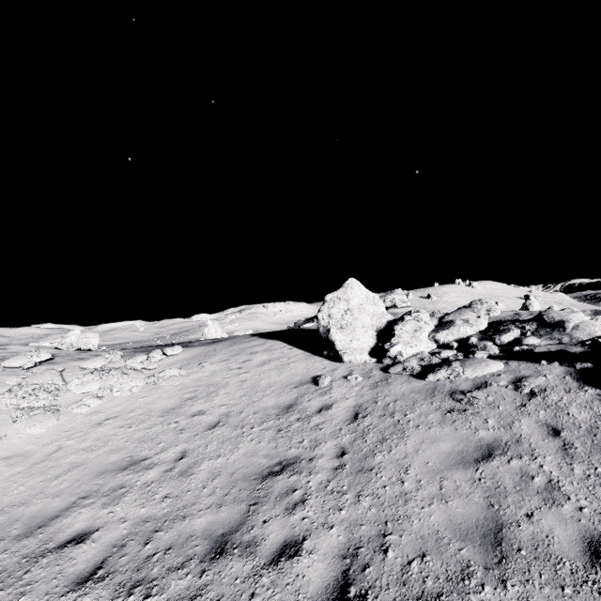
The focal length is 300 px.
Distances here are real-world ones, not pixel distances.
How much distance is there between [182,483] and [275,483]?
88.0 inches

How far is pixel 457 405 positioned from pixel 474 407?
37 centimetres

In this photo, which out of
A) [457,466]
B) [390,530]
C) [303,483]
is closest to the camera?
[390,530]

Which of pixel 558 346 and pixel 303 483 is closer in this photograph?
pixel 303 483

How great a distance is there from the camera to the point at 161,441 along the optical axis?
27.7ft

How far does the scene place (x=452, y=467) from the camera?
5.58 metres

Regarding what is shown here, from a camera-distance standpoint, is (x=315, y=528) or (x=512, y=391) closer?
(x=315, y=528)

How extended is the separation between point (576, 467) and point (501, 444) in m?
1.06

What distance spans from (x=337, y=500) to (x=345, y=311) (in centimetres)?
827

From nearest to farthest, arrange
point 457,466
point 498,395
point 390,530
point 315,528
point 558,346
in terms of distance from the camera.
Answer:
point 390,530
point 315,528
point 457,466
point 498,395
point 558,346

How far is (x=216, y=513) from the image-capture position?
18.8ft

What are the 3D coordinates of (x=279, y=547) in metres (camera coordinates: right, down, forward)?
(-0.34, 3.93, 4.79)

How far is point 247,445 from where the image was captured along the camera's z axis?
7.69 m

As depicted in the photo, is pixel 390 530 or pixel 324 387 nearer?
pixel 390 530

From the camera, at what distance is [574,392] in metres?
6.64

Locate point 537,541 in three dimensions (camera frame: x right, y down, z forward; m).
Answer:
(3.17, 3.22, 4.02)

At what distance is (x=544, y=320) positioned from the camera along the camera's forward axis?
9578 mm

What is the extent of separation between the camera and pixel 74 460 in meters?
8.12

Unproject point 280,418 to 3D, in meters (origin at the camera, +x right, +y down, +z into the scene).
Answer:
(-0.58, 3.39, 8.65)

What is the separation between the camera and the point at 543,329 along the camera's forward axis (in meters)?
9.27

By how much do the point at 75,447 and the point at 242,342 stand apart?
30.2 feet

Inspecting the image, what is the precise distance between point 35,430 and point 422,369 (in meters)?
12.6

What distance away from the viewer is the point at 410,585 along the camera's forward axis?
3865mm
